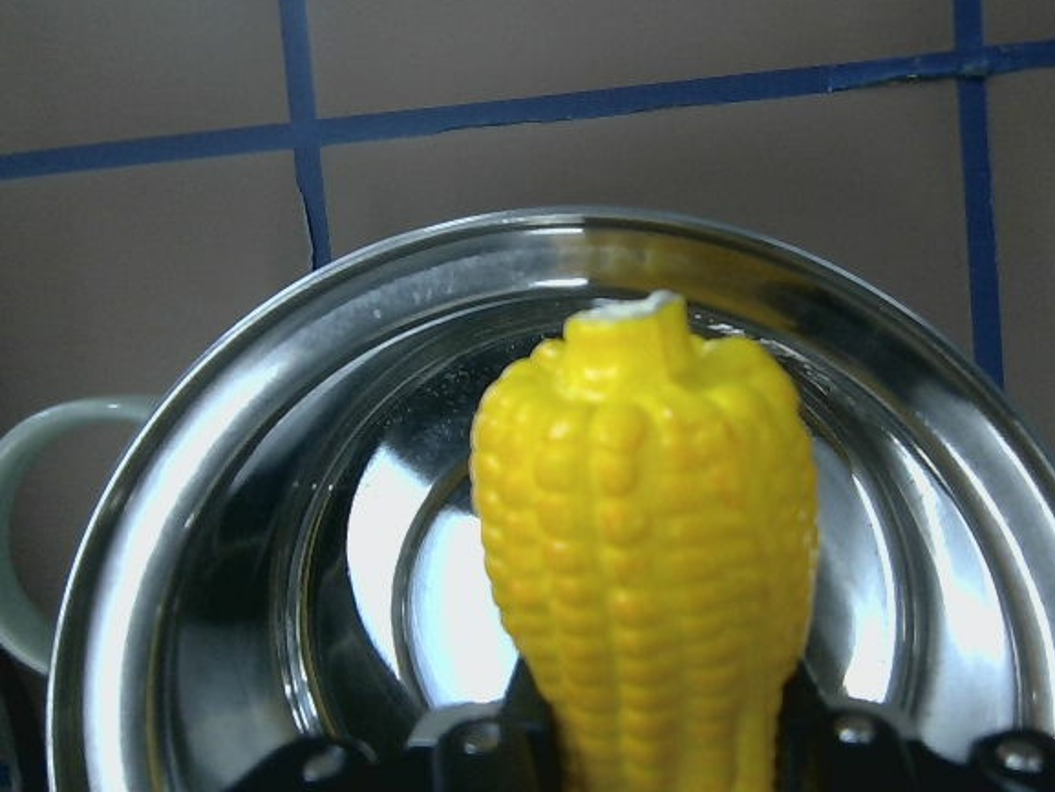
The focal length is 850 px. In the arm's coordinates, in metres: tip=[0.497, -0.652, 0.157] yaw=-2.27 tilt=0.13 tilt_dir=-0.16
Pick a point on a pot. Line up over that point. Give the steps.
Pot: at (278, 582)
Where the gripper would land: (653, 665)
Offset right in the image ~ -0.109 m
Offset up in the image ~ -0.004 m
Image right, in the arm's axes = (cos(yaw), sin(yaw)) = (cos(-2.27), sin(-2.27)) = (-0.644, -0.765)
Image up, in the arm's axes = (-sin(yaw), cos(yaw)) = (0.765, -0.644)
Move = offset right * image right + offset up * image up = -0.109 * (-0.644, -0.765) + (-0.004) * (0.765, -0.644) = (0.067, 0.086) m
Target = tip + move = (0.497, -0.652) + (0.067, 0.086) = (0.564, -0.566) m
Distance to move = sqrt(0.067**2 + 0.086**2) = 0.109 m
Lined up before moving (within 0.02 m)? 0.109 >= 0.02, so no
